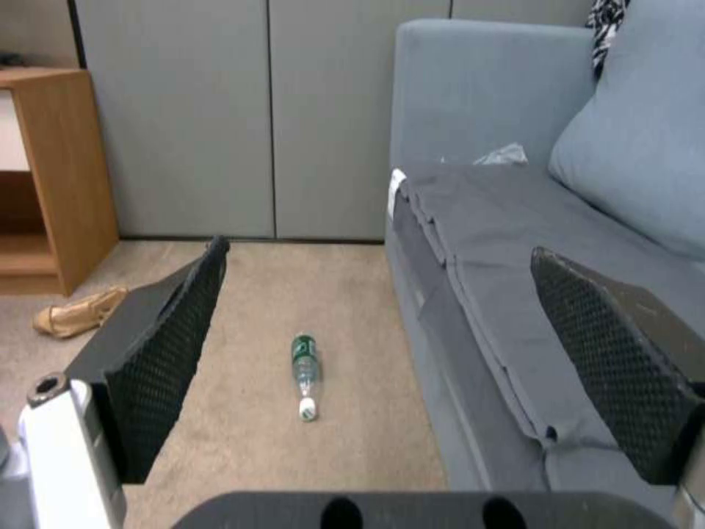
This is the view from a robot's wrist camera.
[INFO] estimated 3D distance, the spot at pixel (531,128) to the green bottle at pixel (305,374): 31.6 inches
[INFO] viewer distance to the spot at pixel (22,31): 41.1 inches
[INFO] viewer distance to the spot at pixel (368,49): 43.9 inches
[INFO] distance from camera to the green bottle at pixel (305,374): 29.1 inches
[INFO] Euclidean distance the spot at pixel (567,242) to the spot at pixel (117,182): 51.9 inches
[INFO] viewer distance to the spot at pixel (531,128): 39.8 inches
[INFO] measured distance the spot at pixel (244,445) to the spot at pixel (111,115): 38.1 inches
